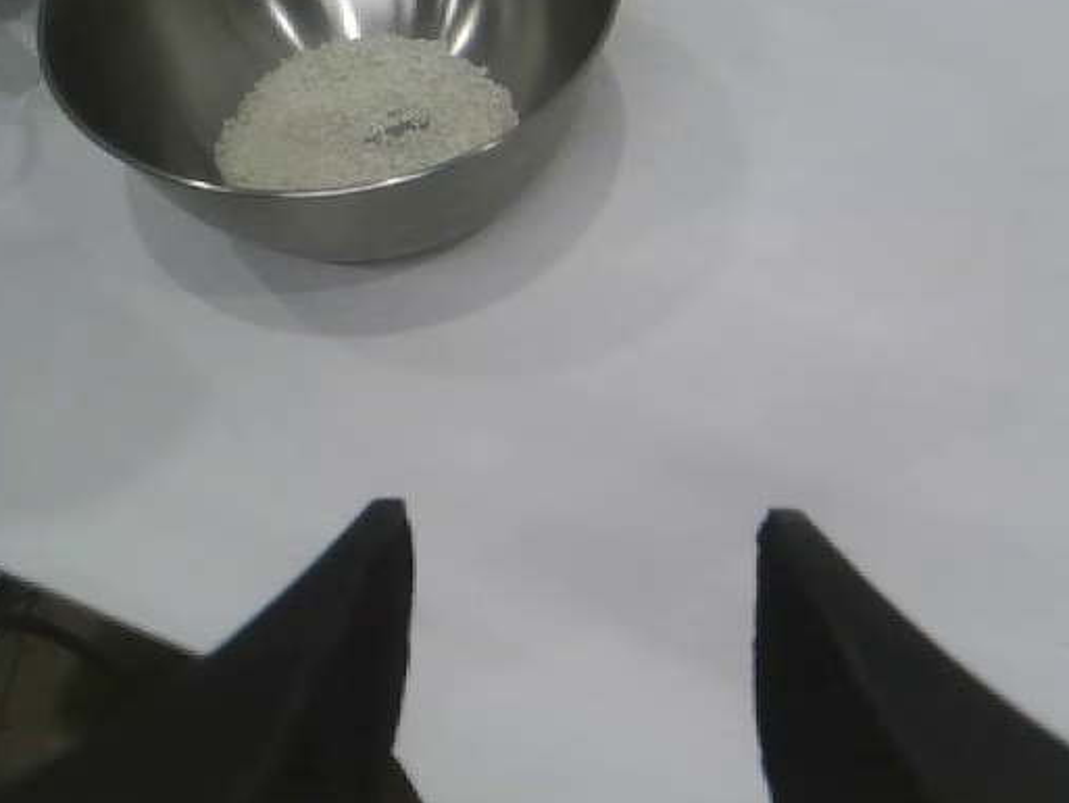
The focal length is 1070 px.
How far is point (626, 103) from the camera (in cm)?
34.9
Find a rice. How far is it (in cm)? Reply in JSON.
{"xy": [382, 107], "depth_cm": 34.0}
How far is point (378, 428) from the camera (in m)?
0.284
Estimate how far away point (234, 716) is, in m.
0.076
